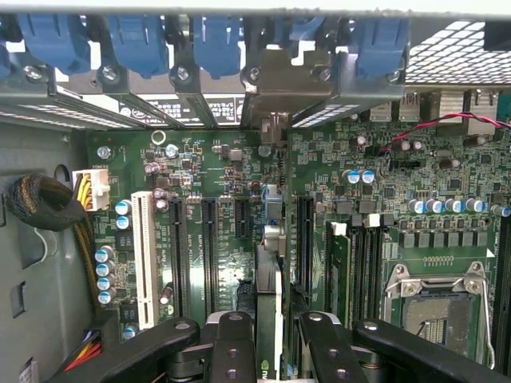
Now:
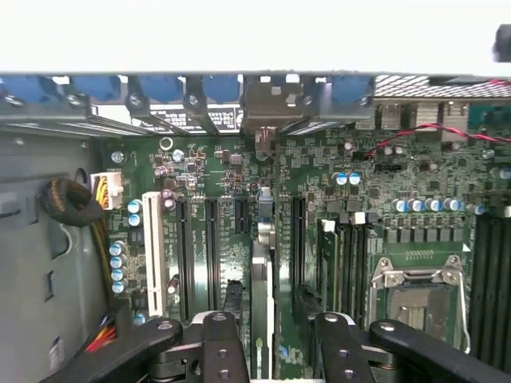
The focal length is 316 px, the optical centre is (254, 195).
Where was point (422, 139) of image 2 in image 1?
[443, 133]
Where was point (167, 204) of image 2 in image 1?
[159, 205]
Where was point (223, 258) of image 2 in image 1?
[222, 264]
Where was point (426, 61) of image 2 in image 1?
out of view
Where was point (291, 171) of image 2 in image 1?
[298, 169]
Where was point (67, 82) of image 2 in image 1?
[22, 50]
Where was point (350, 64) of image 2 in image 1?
[402, 2]
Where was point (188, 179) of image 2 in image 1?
[182, 177]
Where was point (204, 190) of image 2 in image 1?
[200, 189]
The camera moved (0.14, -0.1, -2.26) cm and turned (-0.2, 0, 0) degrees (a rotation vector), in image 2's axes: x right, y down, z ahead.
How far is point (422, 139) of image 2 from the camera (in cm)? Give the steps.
Same point in image 1: (443, 133)
Lens distortion: small
Corrected for the turn = (443, 133) rotated by (0.2, 0, 0) degrees = (443, 132)
Shift in x = 443 - 422 = 21 px
Pixels from centre = 443 - 254 = 189 px
Depth = (focal length * move right - pixels from centre * move ahead) / shift = (316 * 0.14 - 189 * (-2.26)) / 21 = (44.24 - (-427.14)) / 21 = 471.38 / 21 = 22.4 cm
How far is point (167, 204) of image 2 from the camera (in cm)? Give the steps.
Same point in image 1: (159, 205)
Lens distortion: small
Corrected for the turn = (159, 205) rotated by (0.2, 0, 0) degrees = (159, 204)
Shift in x = 159 - 167 = -8 px, too small to triangulate
Depth ≈ 21.3 cm
